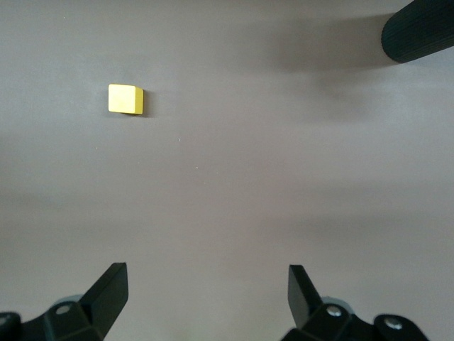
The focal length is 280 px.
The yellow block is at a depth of 501 millimetres.
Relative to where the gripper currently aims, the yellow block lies 175 millimetres to the left and 155 millimetres up.
